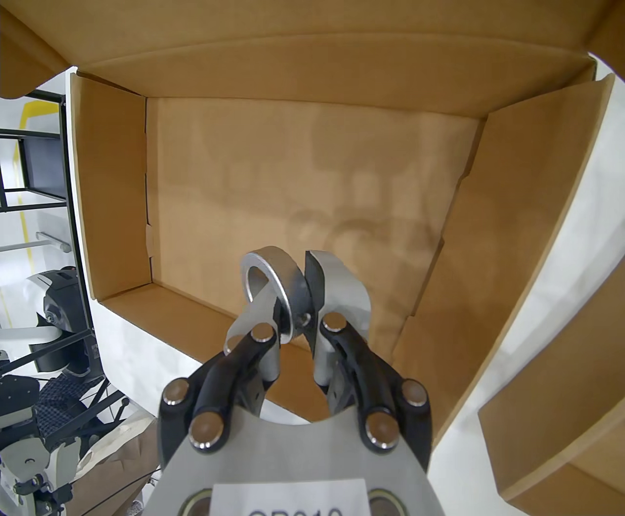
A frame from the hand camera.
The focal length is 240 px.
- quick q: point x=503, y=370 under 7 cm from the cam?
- no
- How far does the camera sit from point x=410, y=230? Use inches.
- 6.8 in
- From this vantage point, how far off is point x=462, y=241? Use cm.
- 14.5 cm
